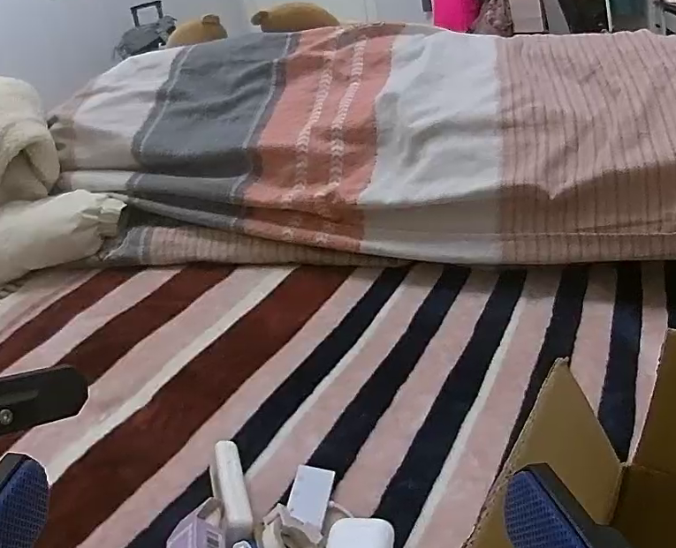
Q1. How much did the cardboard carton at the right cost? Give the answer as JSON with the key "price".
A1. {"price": "can't tell from the photo"}

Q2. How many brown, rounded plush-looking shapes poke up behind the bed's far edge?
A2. There are two of them.

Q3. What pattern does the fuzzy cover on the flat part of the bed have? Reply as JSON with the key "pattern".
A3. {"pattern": "stripes"}

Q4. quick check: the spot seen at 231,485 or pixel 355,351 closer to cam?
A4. The spot seen at 231,485

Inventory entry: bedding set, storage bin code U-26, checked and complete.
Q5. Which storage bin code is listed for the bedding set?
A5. The bedding set's storage bin code is U-26.

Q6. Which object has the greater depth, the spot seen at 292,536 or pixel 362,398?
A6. Pixel 362,398

